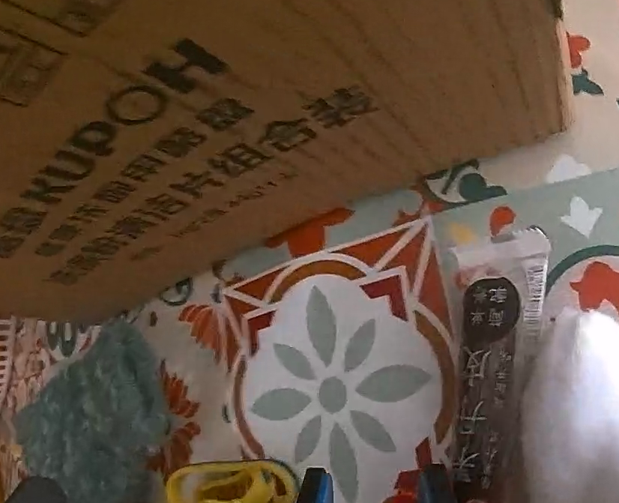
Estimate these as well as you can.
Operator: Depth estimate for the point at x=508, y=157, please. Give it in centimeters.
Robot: 13.6
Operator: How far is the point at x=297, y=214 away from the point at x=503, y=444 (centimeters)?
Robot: 9.8
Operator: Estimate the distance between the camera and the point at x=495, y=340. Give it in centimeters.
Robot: 10.9
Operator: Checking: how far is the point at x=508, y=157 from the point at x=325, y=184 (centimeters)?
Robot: 5.8
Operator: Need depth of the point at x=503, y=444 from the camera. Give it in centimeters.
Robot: 10.5
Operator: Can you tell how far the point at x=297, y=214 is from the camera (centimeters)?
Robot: 15.7
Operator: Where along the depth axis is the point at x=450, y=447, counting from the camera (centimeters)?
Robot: 12.4
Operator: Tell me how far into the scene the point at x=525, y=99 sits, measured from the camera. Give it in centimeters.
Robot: 10.4
